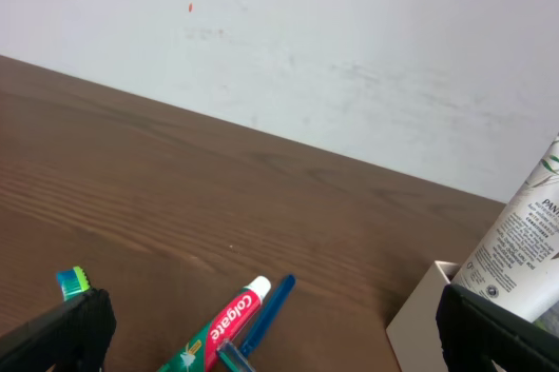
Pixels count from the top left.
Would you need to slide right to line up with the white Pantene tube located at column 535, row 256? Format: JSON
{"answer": true}
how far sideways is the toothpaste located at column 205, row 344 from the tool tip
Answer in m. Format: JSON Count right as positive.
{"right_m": -0.043}
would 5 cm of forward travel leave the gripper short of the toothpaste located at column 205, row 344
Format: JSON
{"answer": true}
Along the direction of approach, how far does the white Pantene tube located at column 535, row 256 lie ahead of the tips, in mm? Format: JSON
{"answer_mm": 93}
